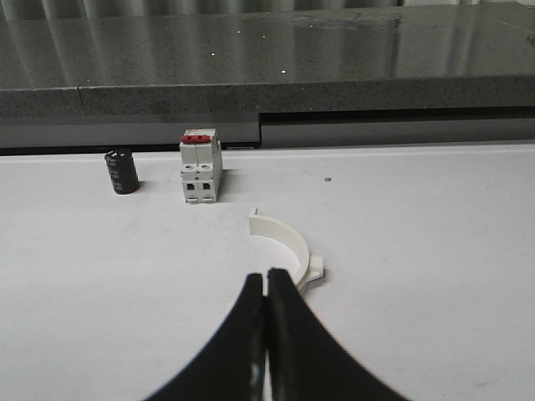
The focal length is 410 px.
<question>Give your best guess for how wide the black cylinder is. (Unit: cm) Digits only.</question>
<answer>2.7</answer>
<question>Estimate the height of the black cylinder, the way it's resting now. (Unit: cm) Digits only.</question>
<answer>4.6</answer>
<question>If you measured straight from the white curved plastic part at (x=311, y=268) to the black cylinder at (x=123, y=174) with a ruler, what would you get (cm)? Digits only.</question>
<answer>25.4</answer>
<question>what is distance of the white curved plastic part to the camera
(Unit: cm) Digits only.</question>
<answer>34.0</answer>
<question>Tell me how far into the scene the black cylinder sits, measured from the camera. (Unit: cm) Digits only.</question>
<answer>47.3</answer>
